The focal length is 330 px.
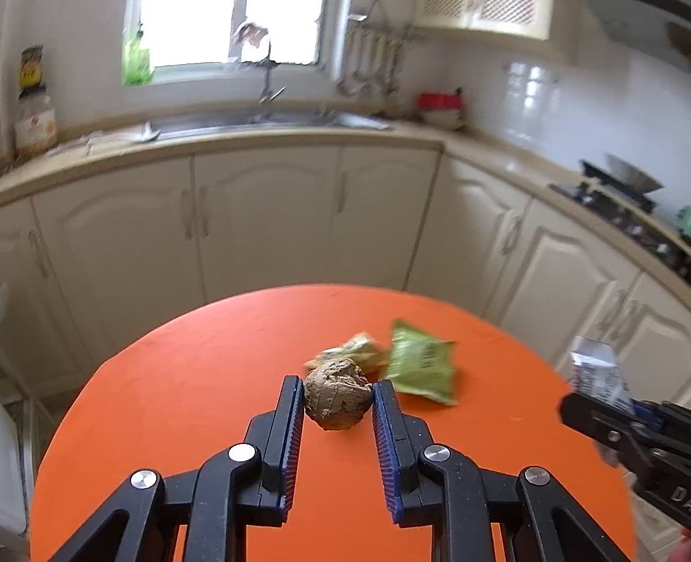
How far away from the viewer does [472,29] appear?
1.062 meters

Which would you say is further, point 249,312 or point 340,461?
point 249,312

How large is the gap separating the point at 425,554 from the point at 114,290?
0.861 meters

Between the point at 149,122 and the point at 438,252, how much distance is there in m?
1.084

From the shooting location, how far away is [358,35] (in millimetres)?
1195

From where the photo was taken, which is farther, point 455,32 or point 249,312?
point 455,32

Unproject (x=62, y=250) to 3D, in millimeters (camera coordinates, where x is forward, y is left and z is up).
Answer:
(588, 653, 83)

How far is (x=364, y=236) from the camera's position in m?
1.118

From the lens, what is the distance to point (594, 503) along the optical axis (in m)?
0.215

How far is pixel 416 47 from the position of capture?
1341 millimetres

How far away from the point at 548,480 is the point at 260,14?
154.2cm

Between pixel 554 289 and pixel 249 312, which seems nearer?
pixel 249 312

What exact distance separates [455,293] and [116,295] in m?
1.068

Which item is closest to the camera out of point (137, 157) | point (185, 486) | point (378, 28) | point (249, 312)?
point (185, 486)

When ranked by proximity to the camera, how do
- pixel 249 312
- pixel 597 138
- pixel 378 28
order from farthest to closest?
pixel 378 28 → pixel 597 138 → pixel 249 312

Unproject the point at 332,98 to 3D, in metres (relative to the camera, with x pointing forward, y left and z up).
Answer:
(1.308, 0.052, 0.777)

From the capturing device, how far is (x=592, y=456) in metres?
0.263

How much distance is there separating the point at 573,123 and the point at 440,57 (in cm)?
76.2

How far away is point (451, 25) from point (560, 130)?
0.638 m

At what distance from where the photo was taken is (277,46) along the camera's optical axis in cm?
116.2

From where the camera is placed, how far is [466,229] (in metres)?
1.064

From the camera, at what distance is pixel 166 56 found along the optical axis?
36.42 inches

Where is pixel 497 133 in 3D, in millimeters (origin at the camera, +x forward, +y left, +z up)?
(1358, -701, 683)
